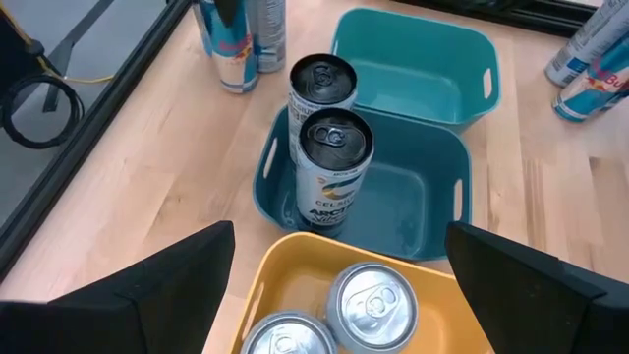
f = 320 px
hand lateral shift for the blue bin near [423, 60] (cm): right 14.3
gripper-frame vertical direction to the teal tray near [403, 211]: down
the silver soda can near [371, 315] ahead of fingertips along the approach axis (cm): 6.8
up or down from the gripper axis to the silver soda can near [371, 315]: down
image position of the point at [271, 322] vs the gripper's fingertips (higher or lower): lower
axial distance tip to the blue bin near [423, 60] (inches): 15.8
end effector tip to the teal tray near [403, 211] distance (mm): 281
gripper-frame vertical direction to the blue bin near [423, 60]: up
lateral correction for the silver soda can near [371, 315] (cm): right 2.5
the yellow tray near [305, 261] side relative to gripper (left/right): left
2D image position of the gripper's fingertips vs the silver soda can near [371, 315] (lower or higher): higher
